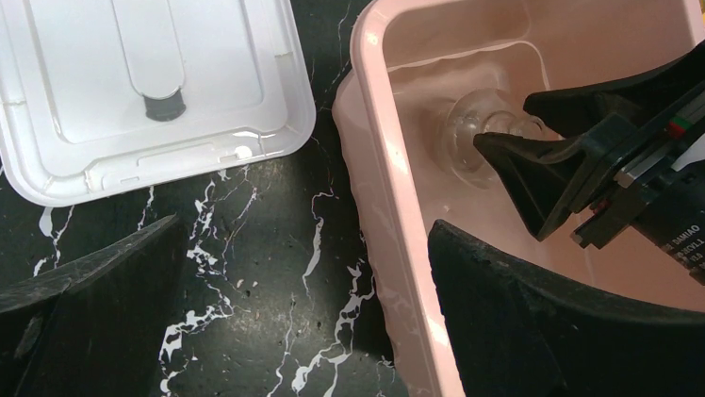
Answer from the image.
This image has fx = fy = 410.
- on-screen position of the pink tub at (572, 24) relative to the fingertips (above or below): Above.
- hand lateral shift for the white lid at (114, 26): 144mm to the left.
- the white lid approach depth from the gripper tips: 192mm.
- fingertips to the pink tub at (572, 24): 256mm.
